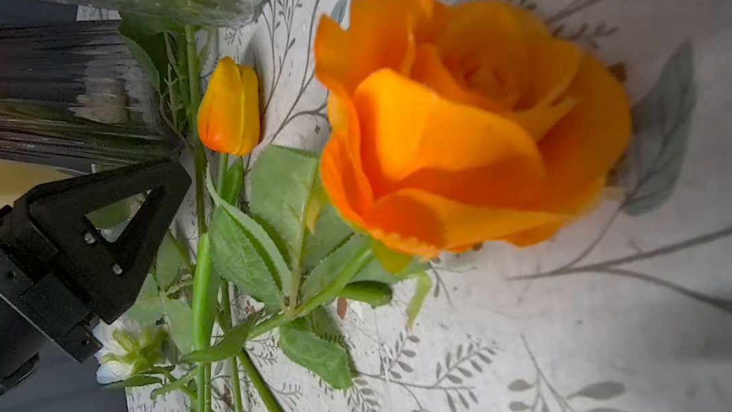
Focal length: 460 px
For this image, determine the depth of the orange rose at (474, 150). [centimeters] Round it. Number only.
9
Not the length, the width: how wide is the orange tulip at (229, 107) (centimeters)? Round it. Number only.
3
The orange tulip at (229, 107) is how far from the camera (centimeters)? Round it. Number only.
24
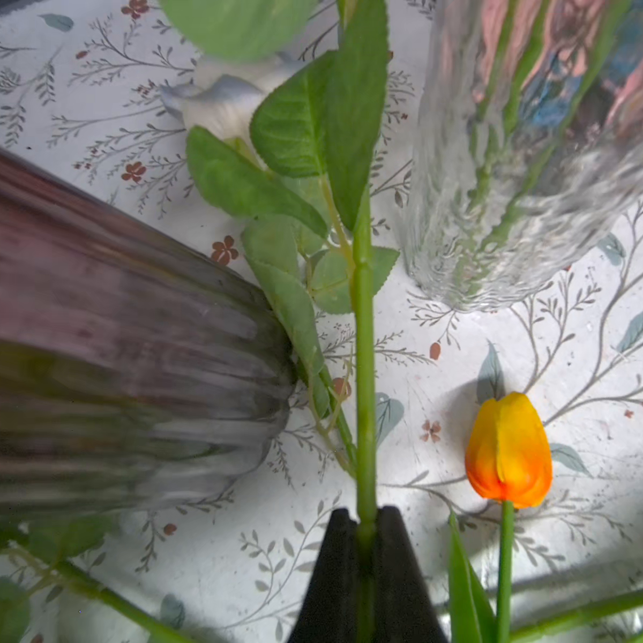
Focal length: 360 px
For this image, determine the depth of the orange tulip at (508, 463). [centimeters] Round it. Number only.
14
